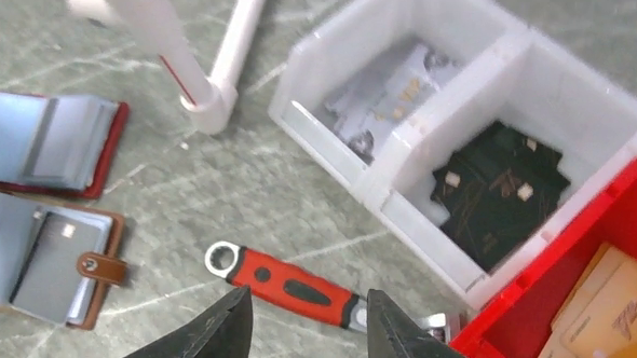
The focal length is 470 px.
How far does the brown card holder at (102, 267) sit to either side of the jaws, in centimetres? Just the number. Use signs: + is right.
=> -18.2
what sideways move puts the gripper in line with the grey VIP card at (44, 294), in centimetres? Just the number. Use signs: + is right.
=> -23.7
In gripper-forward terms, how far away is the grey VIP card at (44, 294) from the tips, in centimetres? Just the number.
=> 14.2
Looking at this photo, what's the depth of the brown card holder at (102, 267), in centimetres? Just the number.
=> 39.1
